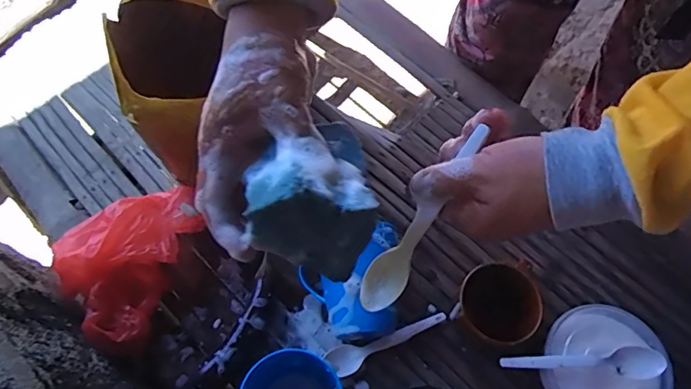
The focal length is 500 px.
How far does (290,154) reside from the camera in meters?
0.27

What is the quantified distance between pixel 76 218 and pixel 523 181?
21.38 inches

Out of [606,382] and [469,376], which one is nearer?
[606,382]

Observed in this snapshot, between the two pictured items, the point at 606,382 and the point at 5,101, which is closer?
the point at 606,382

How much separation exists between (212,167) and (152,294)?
0.31 meters

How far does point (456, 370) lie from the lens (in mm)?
535

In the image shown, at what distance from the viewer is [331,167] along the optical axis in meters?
0.27

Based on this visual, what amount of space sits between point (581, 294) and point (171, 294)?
46.7 cm

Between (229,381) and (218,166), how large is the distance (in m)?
0.32

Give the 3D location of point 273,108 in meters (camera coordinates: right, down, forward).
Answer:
(-0.040, -0.047, 0.272)

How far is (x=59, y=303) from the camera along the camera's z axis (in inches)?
19.38

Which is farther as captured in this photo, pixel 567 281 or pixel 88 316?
pixel 567 281

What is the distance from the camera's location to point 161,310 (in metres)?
0.55

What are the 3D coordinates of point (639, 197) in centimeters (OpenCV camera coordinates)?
(14.4, 0.1, 24.4)

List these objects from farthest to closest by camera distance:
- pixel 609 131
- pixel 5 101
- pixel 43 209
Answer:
pixel 5 101 → pixel 43 209 → pixel 609 131

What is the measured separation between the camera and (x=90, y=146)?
651mm

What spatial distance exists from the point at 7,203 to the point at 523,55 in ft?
2.97

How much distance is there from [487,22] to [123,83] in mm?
394

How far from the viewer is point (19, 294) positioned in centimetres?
42.7

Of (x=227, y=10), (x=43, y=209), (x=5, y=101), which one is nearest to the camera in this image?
(x=227, y=10)

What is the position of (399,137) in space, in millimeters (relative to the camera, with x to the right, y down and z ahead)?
(71, -75, 655)

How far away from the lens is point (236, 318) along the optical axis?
554mm

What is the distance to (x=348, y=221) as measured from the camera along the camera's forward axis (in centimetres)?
26.1
